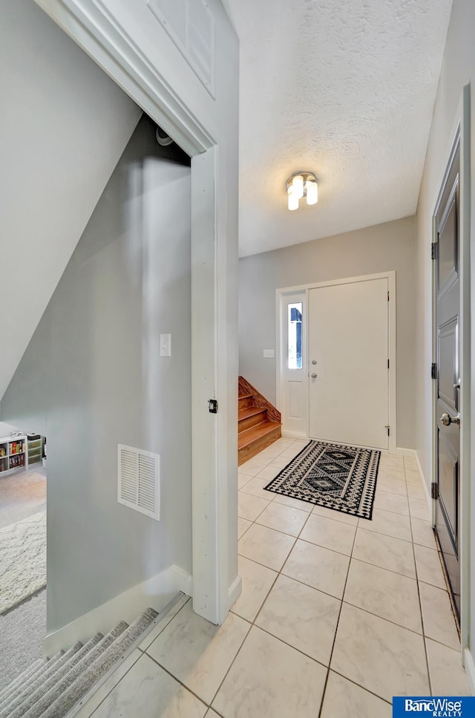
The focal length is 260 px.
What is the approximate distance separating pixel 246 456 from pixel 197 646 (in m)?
1.88

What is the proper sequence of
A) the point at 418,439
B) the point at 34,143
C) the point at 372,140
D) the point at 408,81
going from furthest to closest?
the point at 418,439 > the point at 372,140 > the point at 408,81 > the point at 34,143

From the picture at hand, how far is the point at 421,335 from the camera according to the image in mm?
2271

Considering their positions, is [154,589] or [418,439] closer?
[154,589]

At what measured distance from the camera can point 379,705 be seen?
83 centimetres

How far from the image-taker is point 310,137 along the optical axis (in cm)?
181

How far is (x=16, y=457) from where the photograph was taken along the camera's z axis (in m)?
5.04

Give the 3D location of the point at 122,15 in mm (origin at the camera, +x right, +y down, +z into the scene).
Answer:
(-300, -894, 676)

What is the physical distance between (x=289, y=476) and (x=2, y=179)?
278 centimetres

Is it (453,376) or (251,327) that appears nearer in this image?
(453,376)

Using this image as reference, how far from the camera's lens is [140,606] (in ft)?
4.80

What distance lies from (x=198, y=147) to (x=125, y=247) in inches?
27.6

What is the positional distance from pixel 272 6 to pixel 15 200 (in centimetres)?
147

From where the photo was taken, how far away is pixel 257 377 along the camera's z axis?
12.6 ft

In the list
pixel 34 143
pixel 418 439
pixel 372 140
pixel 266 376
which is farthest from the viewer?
pixel 266 376

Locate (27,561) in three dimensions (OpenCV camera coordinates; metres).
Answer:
(-2.38, 2.29, 2.94)

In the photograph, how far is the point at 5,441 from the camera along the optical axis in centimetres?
486

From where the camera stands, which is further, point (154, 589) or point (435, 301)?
point (435, 301)

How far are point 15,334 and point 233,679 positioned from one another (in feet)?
7.78

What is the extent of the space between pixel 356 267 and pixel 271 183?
1474 millimetres

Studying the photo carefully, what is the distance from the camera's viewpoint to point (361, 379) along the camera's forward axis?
311cm

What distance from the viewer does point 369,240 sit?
305cm

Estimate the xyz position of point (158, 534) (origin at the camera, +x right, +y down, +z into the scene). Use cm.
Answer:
(-42, 93, 138)
